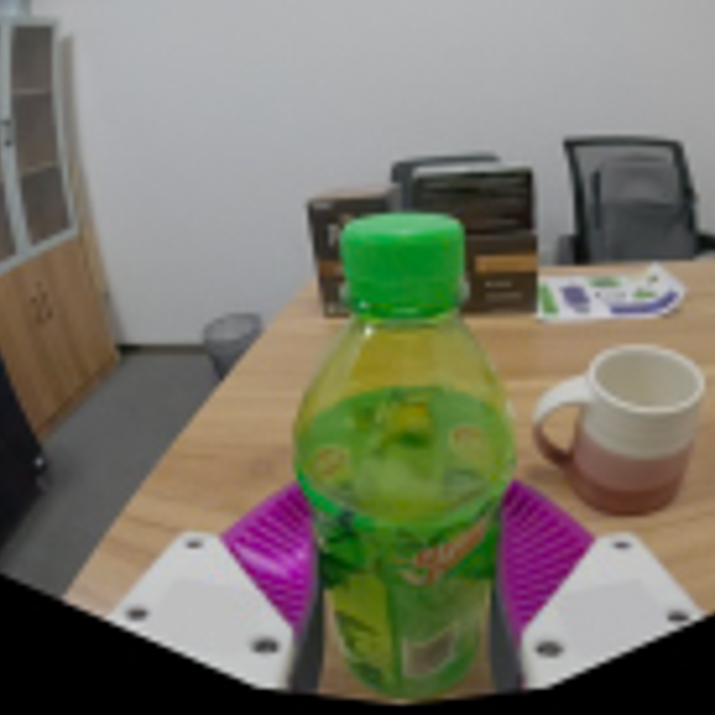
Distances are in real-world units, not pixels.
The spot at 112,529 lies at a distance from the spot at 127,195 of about 207.4 cm.
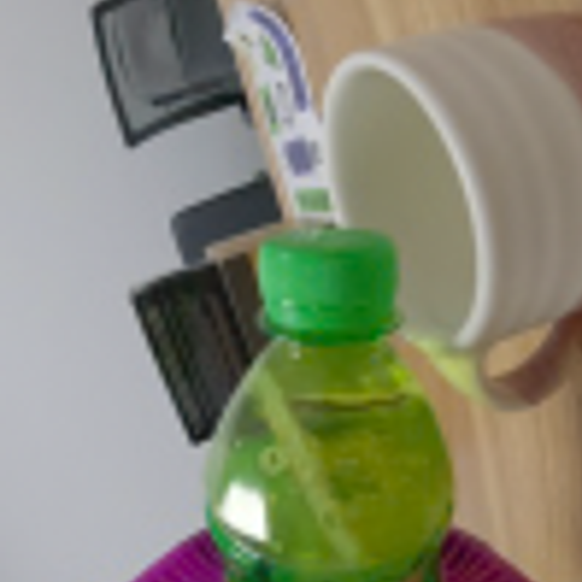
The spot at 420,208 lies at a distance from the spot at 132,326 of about 153.8 cm.
